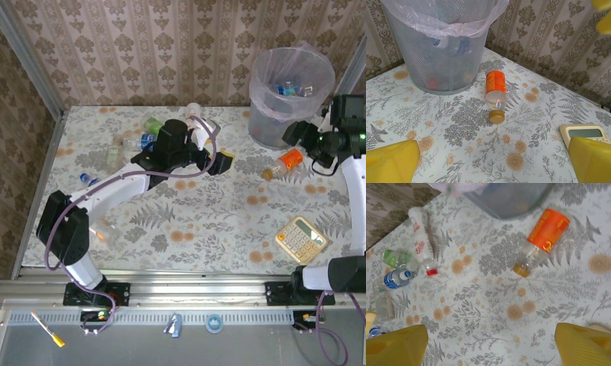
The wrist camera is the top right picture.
Is the bin near x=442, y=57 inside 4.6 inches of the manipulator's finger tips? Answer yes or no. -> no
